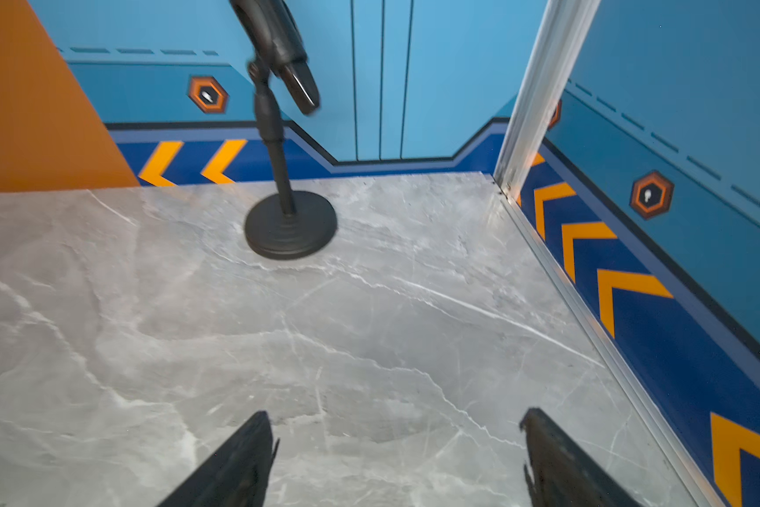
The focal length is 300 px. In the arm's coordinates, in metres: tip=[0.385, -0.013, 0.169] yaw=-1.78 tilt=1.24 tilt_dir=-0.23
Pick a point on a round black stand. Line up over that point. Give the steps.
Round black stand: pixel (283, 237)
Where the gripper would land: (388, 505)
Gap right in the picture: about -0.135 m
Gap up in the picture: about 0.235 m
Picture right, in the arm's axes = (cos(yaw), sin(yaw)) = (cos(-1.78), sin(-1.78)) = (-0.208, -0.978)
Picture up, in the arm's axes = (-sin(yaw), cos(yaw)) = (0.978, -0.208)
Move = gap right * picture right + gap up * picture up = -0.135 * (-0.208, -0.978) + 0.235 * (0.978, -0.208) = (0.258, 0.083) m
Target = tip + move = (0.385, -0.013) + (0.258, 0.083) = (0.643, 0.070) m
Distance to move = sqrt(0.258^2 + 0.083^2) = 0.271 m
Lined up already (within 0.02 m)? 0.271 >= 0.02, so no
